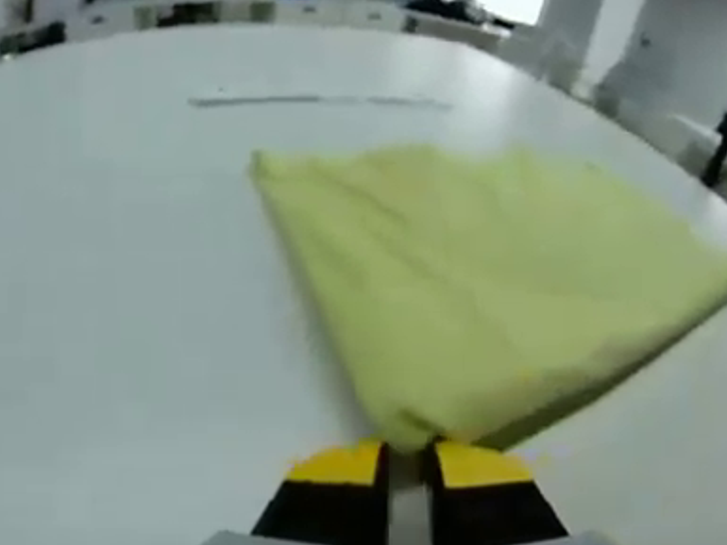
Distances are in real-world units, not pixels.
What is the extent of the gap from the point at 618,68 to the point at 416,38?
373.5 cm

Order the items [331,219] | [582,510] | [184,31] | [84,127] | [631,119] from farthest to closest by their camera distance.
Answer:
[631,119] → [184,31] → [84,127] → [331,219] → [582,510]

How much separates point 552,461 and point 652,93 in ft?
17.07

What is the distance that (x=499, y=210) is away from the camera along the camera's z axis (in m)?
0.25

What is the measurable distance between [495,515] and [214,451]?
8.6 cm

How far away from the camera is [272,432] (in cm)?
12.2

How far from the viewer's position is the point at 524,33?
6.721 ft

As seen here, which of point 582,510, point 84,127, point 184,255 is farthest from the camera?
point 84,127

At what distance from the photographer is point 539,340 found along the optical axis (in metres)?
0.15

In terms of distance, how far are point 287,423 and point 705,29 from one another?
529.5cm

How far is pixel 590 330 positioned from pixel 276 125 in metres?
0.27

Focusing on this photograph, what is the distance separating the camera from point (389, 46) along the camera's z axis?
719mm

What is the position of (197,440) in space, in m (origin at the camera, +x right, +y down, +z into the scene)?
(-0.055, 0.054, 0.115)

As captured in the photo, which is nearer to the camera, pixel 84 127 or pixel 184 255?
pixel 184 255

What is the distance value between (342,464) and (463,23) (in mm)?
2813

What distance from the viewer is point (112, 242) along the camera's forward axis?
177mm

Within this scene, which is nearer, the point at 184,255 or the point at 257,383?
the point at 257,383

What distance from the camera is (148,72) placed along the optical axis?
1.356 ft

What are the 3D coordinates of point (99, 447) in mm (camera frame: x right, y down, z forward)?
(-90, 57, 103)

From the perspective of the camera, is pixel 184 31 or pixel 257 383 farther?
pixel 184 31

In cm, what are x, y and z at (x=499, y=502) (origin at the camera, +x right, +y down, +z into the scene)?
(2.9, 5.2, 7.6)

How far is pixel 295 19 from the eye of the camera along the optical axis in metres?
1.86

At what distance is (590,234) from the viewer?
0.800 feet
